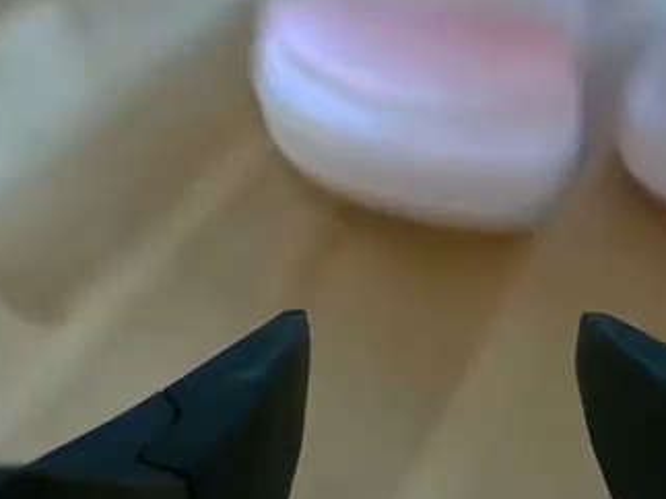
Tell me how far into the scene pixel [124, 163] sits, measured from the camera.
206 millimetres
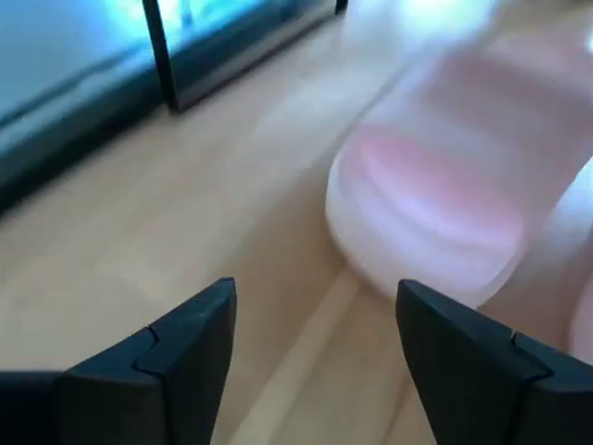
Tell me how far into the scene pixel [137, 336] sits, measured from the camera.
69 millimetres
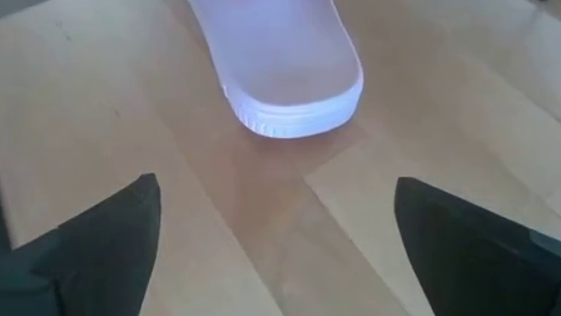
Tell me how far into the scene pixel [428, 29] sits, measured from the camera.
281 millimetres
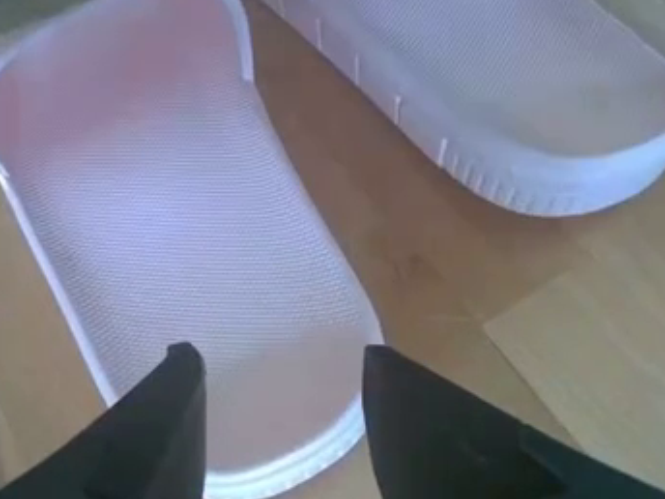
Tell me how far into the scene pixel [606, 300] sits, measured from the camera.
214 millimetres
